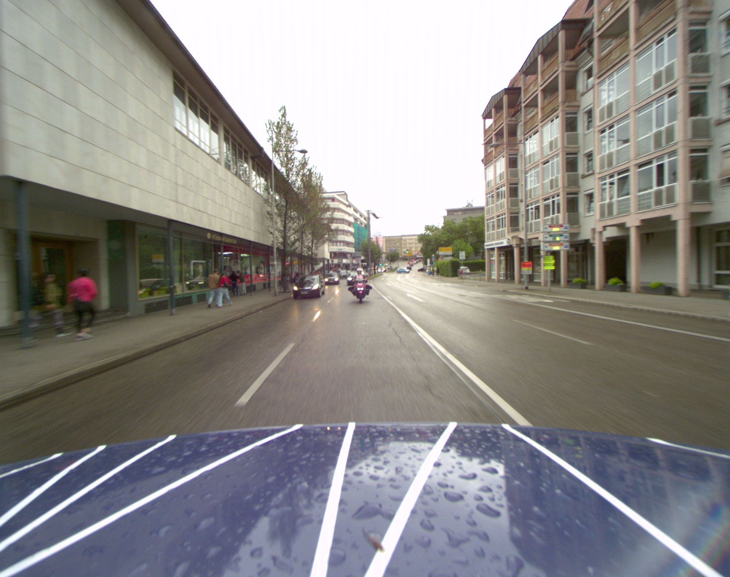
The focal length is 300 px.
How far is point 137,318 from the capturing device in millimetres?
11221

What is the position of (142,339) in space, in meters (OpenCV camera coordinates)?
(-5.84, 1.32, 7.64)

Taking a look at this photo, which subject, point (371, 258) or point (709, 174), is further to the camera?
point (371, 258)

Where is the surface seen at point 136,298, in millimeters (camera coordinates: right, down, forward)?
(-8827, 378, 11158)

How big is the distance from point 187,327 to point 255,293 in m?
13.8

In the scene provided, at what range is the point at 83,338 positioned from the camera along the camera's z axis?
6814 millimetres

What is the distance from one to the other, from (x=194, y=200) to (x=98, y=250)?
3842 millimetres

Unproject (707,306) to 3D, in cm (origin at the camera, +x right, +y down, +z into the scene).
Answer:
(1296, 66, 1205)

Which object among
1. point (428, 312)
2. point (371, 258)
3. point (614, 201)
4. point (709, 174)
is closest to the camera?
point (428, 312)

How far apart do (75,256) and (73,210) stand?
9.41 ft

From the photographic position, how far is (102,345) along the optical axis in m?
6.94

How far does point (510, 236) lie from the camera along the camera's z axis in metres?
28.3

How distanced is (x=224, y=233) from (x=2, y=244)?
8302 mm

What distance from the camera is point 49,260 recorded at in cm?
1051

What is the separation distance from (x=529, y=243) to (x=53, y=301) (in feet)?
93.0

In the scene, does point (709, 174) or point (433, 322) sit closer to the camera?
point (433, 322)

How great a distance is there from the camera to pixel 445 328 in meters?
8.84

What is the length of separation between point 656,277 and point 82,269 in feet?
93.8

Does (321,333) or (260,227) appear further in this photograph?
(260,227)

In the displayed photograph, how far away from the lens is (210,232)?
1387 cm

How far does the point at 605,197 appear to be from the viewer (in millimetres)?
18041

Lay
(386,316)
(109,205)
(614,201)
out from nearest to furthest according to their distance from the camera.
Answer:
(109,205) → (386,316) → (614,201)

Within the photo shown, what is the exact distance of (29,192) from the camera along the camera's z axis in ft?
20.0
